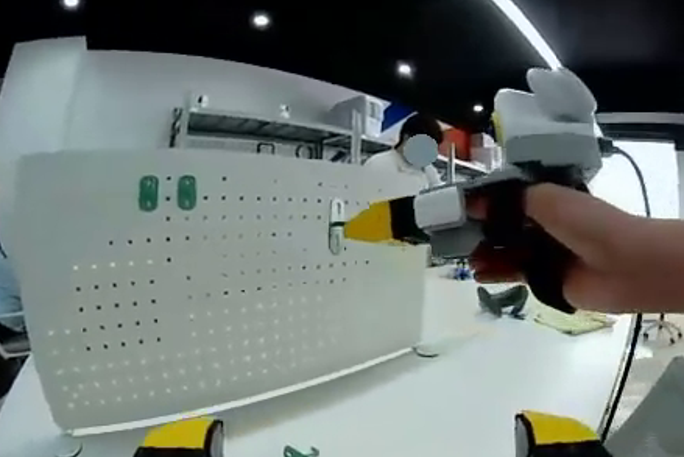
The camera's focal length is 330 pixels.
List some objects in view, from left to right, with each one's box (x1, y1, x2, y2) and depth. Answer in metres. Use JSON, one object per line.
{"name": "white pegboard", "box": [12, 150, 425, 430], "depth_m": 0.370}
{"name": "green plastic hook", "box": [139, 175, 159, 212], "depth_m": 0.335}

